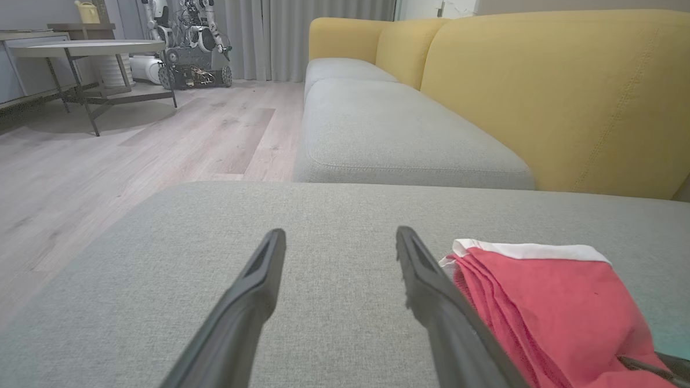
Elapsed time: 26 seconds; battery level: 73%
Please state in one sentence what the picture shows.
The picture shows two dark gripper fingers above a grey upholstered seat, with a folded red and white cloth lying to the right.
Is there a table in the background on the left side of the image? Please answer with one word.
Yes
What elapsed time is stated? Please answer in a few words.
26 seconds
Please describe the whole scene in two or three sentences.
A grey sofa with a yellow backrest extends through a room with a pale wood-look floor, and a red cloth with a white edge rests on the seat near the gripper. In the background, a low table stands on the left, near robotic equipment on wheels and a grey curtain.
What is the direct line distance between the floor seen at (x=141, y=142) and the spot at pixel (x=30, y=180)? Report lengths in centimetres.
52.2cm.
